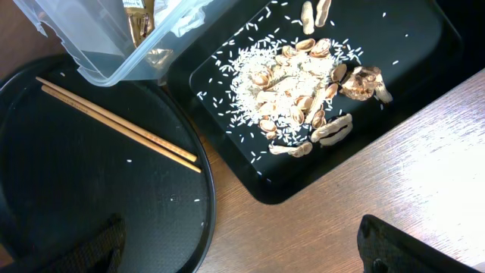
Distance of the black tray at (427, 50) from the lens? Use cm. Round it.

25

What left/right and up/down correction puts the black tray at (427, 50) dead ahead of the jaws? Use cm. Round it. Count left and up as positive.

[-19, +5]

